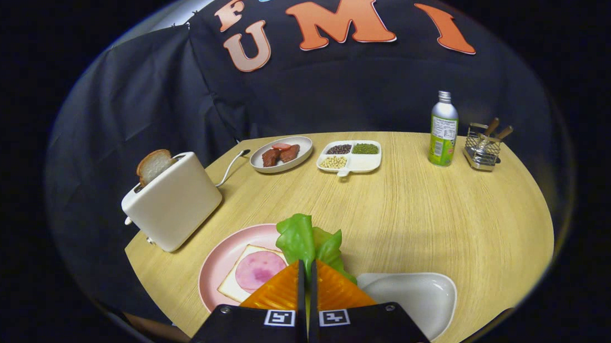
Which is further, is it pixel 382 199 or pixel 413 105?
pixel 413 105

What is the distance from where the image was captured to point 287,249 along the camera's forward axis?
0.469 ft

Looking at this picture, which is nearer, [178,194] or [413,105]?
[178,194]

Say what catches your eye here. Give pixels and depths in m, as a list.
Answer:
- pink plate [220, 258]: 0.242 m
- bread slice [153, 165]: 0.270 m
- white tray [419, 297]: 0.132 m
- leafy greens [309, 242]: 0.136 m
- toaster [173, 203]: 0.293 m

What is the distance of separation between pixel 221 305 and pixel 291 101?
2.727 ft

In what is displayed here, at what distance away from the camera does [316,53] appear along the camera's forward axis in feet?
1.796

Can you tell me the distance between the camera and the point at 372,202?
0.993 feet

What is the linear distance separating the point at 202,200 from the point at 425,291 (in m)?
0.450

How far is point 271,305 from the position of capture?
0.069m

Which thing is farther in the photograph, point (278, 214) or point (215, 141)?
point (215, 141)

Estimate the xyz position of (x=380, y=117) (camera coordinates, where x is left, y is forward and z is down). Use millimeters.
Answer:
(-274, 605, -236)

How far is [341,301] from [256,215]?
1.004 ft

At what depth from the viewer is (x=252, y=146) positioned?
0.736 meters

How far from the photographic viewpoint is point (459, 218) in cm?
20.8

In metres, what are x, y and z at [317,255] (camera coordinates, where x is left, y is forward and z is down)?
(-0.010, 0.134, 0.079)

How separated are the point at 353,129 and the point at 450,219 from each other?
0.565 meters

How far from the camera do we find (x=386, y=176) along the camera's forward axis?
35.0 cm

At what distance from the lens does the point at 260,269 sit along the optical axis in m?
0.191
